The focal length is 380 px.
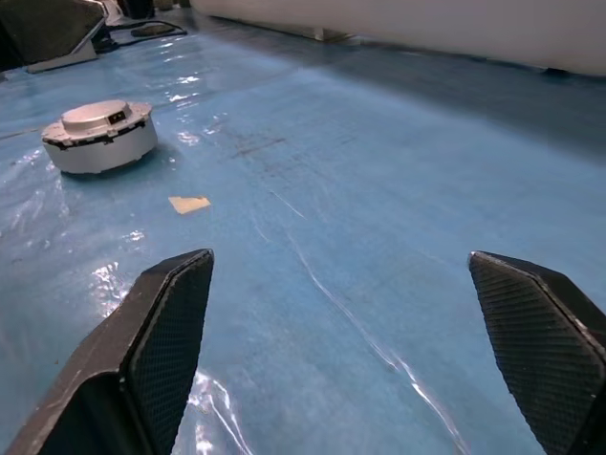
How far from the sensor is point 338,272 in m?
0.23

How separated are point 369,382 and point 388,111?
33.6 cm

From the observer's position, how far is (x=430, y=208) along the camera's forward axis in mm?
274

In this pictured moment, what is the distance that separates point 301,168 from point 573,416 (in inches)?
11.42

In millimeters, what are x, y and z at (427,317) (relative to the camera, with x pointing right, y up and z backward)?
(65, -47, -196)

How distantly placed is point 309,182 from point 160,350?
26.0 centimetres

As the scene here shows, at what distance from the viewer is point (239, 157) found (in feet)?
1.20

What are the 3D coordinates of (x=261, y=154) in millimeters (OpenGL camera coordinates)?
(-40, 71, -365)

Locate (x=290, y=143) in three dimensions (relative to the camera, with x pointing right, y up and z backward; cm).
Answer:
(-1.3, 8.4, -38.1)

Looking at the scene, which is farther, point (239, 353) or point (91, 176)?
point (91, 176)

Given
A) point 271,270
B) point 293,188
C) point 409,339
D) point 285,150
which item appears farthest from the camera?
point 285,150

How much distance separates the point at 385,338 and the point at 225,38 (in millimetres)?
839

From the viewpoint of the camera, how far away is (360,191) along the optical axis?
300 mm

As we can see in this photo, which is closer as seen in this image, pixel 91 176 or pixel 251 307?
pixel 251 307

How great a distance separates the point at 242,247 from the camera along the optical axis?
255 mm

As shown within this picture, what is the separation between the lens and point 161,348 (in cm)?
6.8

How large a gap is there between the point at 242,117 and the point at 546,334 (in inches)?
16.70

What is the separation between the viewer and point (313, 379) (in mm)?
174

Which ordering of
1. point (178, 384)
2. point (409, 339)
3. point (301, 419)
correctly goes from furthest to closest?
1. point (409, 339)
2. point (301, 419)
3. point (178, 384)

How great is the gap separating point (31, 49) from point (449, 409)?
24.2 centimetres

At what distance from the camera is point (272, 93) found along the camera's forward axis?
515 mm

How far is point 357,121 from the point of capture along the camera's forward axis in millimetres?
412

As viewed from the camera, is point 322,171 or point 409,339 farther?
point 322,171
